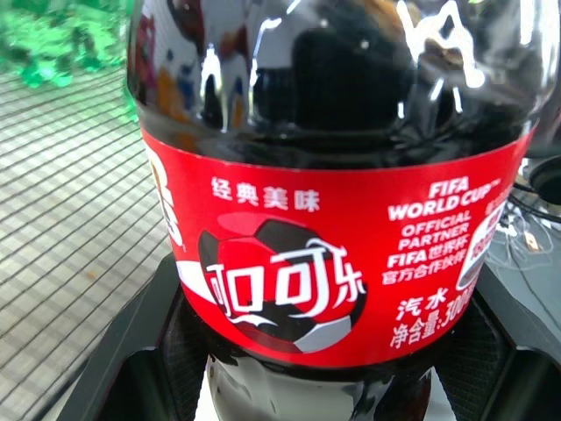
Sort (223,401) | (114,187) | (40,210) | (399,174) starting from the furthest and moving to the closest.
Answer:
(114,187), (40,210), (223,401), (399,174)

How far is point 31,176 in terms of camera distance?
26.6 cm

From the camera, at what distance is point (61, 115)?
32.4 centimetres

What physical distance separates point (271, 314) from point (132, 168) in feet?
0.96

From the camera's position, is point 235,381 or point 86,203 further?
point 86,203

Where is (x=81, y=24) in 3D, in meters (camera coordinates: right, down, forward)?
(-0.185, -0.174, 0.321)

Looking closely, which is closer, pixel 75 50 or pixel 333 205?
pixel 333 205

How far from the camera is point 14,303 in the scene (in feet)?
0.66

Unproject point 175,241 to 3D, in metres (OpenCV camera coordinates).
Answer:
(-0.018, 0.005, 0.060)

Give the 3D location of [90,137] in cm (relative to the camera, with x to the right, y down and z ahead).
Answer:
(-17.4, -6.8, 31.8)

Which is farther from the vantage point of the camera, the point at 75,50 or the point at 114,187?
the point at 75,50

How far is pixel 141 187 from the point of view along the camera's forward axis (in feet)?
0.98

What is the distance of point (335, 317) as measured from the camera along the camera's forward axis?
55 millimetres

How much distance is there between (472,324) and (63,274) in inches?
9.32

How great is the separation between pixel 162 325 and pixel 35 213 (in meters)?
0.24

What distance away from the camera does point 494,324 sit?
0.06 metres

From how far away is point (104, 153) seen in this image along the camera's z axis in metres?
0.31

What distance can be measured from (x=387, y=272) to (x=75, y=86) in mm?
406

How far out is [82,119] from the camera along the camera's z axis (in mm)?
331

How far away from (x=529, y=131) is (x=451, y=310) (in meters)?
0.03

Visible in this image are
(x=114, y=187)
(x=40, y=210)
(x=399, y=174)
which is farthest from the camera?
(x=114, y=187)

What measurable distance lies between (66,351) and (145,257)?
0.254ft

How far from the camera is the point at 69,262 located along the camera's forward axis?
0.23 m
